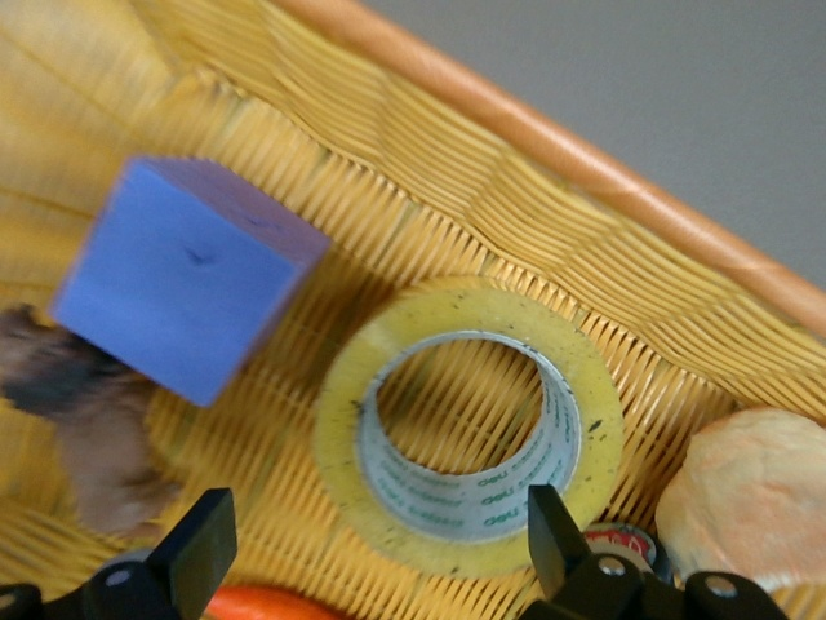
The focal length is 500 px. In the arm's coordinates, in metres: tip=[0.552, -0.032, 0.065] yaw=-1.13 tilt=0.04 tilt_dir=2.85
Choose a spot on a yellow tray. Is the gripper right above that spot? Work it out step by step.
Yellow tray: at (429, 173)
Where the gripper would land: (395, 420)
Gap right in the picture ≈ 0.016 m
Gap up in the picture ≈ 0.106 m
Picture right, in the arm's axes = (cos(yaw), sin(yaw)) = (cos(-1.13), sin(-1.13)) = (0.427, -0.904)
Picture up, in the arm's axes = (-sin(yaw), cos(yaw)) = (0.904, 0.427)
Move = gap right × picture right + gap up × picture up = 0.016 × (0.427, -0.904) + 0.106 × (0.904, 0.427) = (0.103, 0.031) m
Target = tip + move = (0.552, -0.032) + (0.103, 0.031) = (0.655, -0.001) m
Length of the move = √(0.103² + 0.031²) = 0.108 m
Lined up (within 0.02 m)? 0.108 ≥ 0.02, so no
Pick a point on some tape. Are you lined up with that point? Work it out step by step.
Tape: at (445, 523)
Where the gripper would land: (395, 420)
Gap right in the picture ≈ 0.022 m
Gap up in the picture ≈ -0.029 m
Picture right, in the arm's axes = (cos(yaw), sin(yaw)) = (cos(-1.13), sin(-1.13)) = (0.427, -0.904)
Picture up, in the arm's axes = (-sin(yaw), cos(yaw)) = (0.904, 0.427)
Move = gap right × picture right + gap up × picture up = 0.022 × (0.427, -0.904) + (-0.029) × (0.904, 0.427) = (-0.017, -0.032) m
Target = tip + move = (0.552, -0.032) + (-0.017, -0.032) = (0.535, -0.064) m
Length of the move = √((-0.017)² + (-0.032)²) = 0.036 m
Lined up (within 0.02 m)? 0.036 ≥ 0.02, so no
